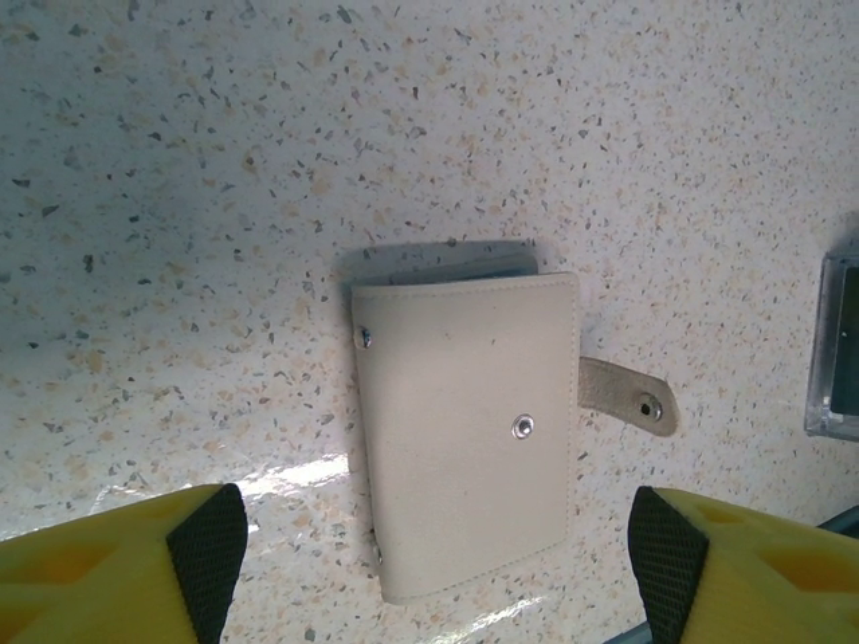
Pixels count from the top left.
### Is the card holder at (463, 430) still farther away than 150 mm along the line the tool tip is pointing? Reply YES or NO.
NO.

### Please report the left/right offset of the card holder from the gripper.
Right 8 mm.

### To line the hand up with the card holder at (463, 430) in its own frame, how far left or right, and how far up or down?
Right 8 mm; down 34 mm.

